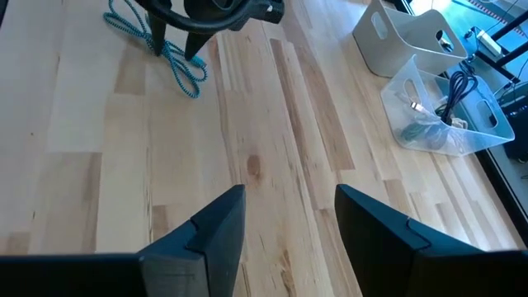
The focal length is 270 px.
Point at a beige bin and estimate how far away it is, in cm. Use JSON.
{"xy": [394, 35], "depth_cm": 44.5}
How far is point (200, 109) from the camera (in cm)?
32.0
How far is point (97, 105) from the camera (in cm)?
27.2
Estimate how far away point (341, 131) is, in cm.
40.1
